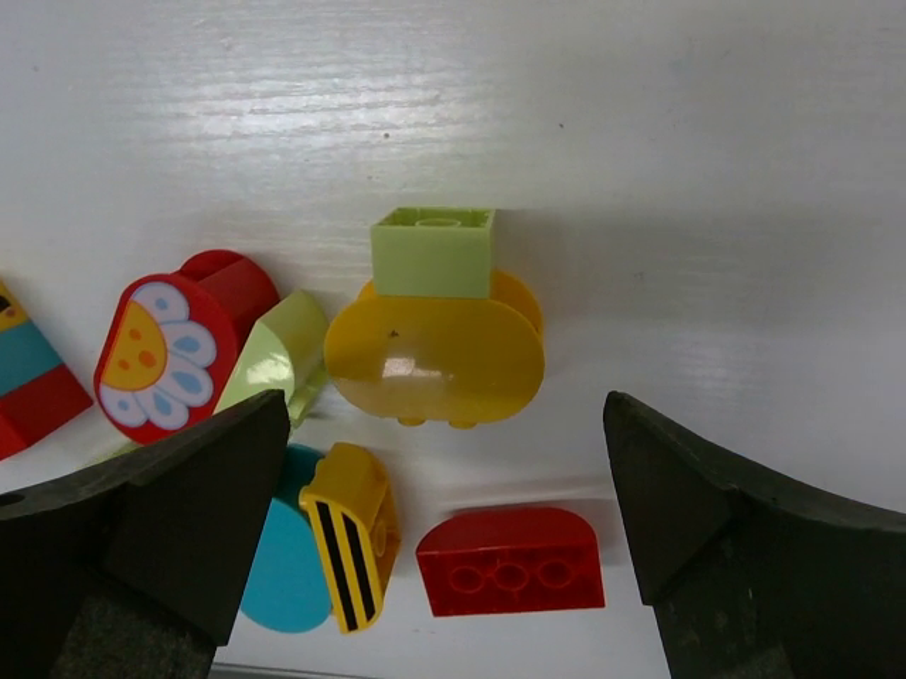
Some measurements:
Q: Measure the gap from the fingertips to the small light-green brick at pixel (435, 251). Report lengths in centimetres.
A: 4
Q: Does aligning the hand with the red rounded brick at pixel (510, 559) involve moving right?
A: yes
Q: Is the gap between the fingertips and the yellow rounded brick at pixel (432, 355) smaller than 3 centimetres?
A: yes
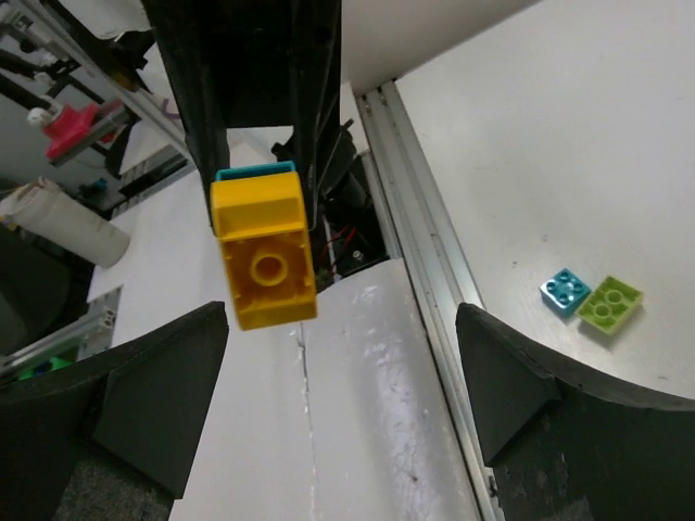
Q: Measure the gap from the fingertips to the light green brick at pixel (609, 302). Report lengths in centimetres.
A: 31
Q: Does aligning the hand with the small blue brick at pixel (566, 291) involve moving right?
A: yes
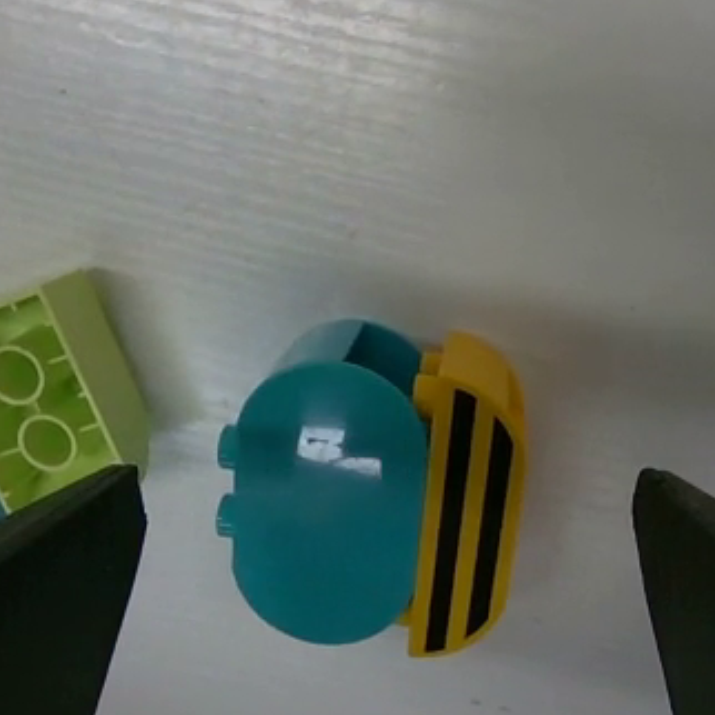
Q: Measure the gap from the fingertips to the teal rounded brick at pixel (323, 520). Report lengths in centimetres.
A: 3
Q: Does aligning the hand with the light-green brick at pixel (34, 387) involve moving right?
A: no
